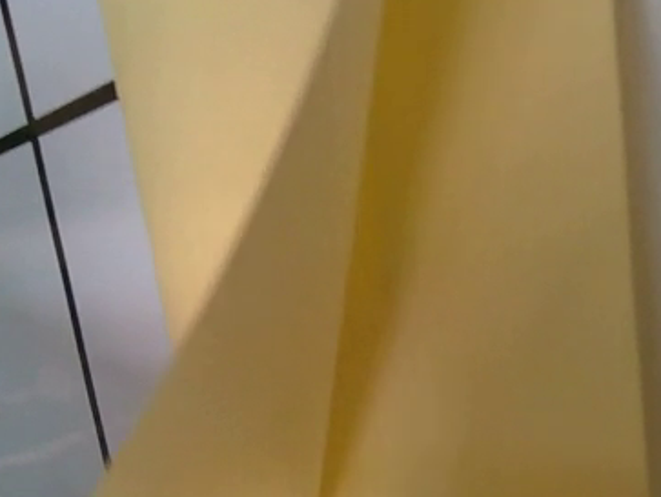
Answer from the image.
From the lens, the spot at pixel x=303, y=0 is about 11 centimeters away.
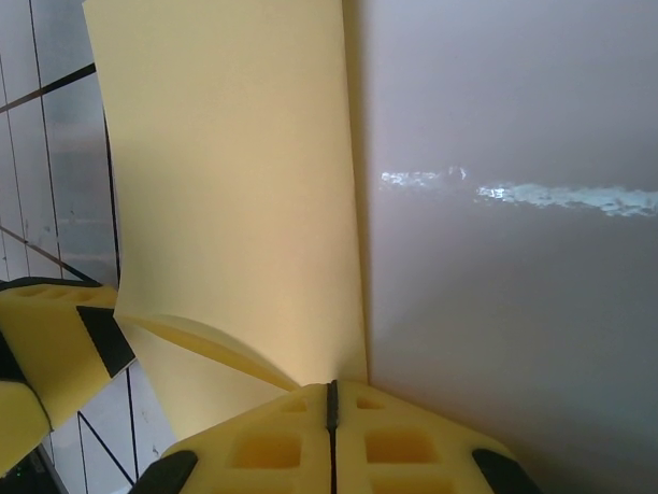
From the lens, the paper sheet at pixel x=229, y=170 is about 11 centimeters away.
